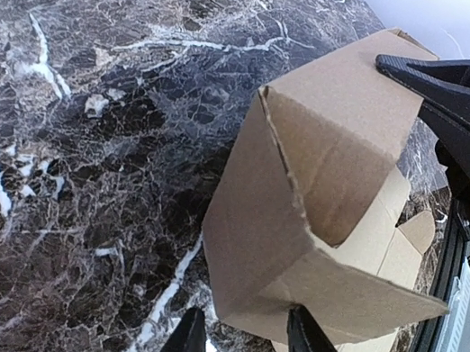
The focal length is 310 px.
[INFO] sideways offset of the box near (320,142) from fingertips: Right 0.021 metres
[INFO] the box near (320,142) axial distance ahead of gripper: 0.024 metres
[INFO] up-down alignment to the box near (320,142), tool frame: Up 0.053 metres
